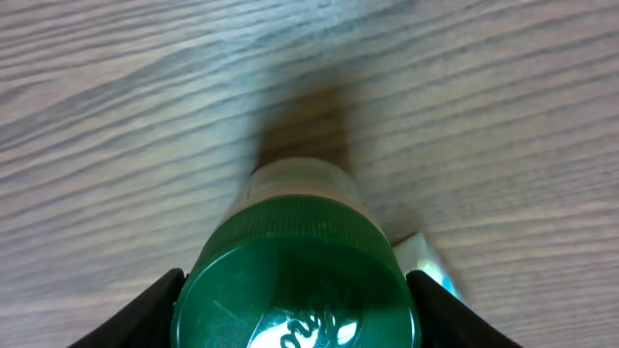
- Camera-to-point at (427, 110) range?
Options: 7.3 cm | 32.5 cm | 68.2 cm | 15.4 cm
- 15.4 cm
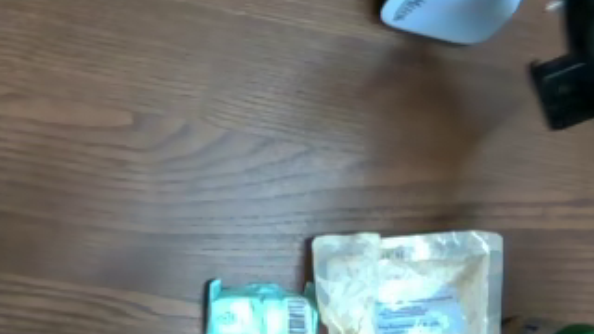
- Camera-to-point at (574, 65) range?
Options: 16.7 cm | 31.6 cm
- 31.6 cm
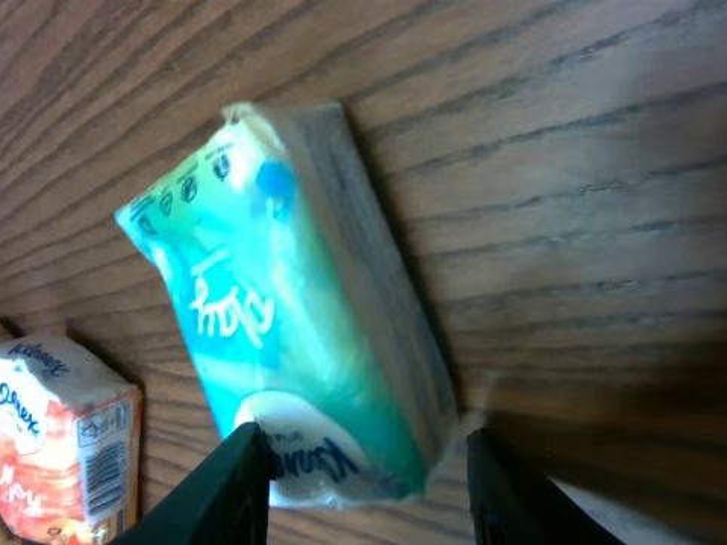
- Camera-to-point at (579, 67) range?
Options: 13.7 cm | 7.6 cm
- 7.6 cm
